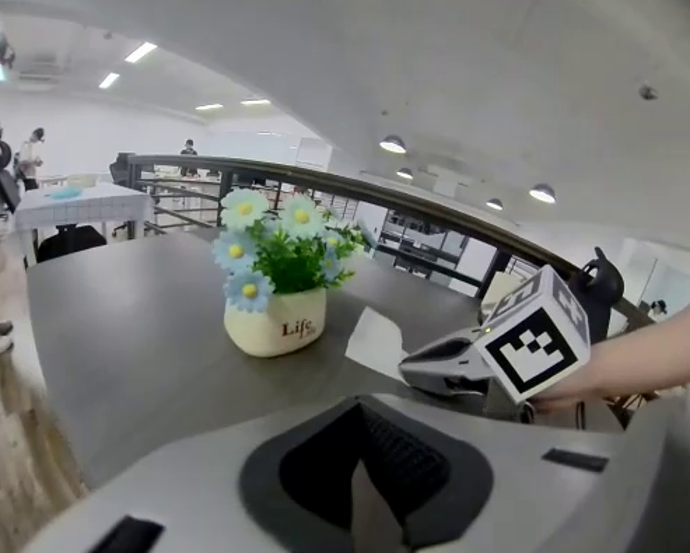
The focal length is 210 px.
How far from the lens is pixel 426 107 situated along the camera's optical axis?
314.0 cm

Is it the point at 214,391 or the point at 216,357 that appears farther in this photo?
the point at 216,357

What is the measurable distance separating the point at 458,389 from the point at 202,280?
35.7 centimetres

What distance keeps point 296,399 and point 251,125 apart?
588.0 cm

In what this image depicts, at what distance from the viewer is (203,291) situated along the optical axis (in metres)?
0.26

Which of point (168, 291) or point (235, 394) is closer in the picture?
point (235, 394)

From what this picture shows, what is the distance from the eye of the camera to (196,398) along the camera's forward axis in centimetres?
12.8

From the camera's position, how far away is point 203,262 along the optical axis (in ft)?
1.10

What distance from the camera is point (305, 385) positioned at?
16.9 centimetres

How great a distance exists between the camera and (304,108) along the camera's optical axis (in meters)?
2.81

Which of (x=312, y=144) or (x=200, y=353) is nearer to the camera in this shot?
(x=200, y=353)

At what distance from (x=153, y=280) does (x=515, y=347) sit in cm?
41.8

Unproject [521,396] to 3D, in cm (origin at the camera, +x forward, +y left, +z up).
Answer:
(11.6, -13.3, -8.9)

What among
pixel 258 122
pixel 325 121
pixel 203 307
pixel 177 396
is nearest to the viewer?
pixel 177 396

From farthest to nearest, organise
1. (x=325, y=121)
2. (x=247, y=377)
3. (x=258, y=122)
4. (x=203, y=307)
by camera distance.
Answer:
1. (x=258, y=122)
2. (x=325, y=121)
3. (x=203, y=307)
4. (x=247, y=377)

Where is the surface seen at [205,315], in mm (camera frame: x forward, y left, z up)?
(216, 161, -43)

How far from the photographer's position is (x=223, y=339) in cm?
19.3

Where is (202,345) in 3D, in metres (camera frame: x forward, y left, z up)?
(0.178, 0.140, -0.065)

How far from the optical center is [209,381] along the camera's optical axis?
0.479ft

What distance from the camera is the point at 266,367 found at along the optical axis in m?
0.18

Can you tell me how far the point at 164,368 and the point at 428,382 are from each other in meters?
0.25

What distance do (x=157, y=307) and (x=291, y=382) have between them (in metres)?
0.19

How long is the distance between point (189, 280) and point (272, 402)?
0.23 metres
